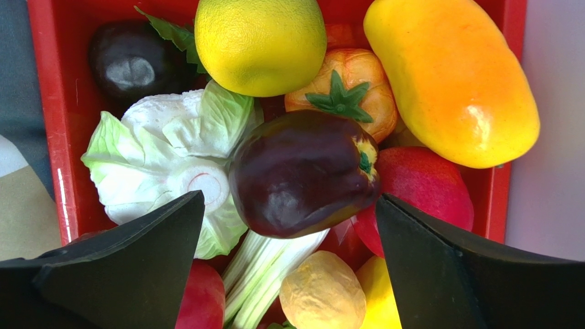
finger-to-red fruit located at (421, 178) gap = 80 millimeters
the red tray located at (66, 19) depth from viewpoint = 175 millimeters
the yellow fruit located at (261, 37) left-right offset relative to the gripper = left by 13 millimeters
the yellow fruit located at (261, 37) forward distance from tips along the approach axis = 52 millimeters
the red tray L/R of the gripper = left
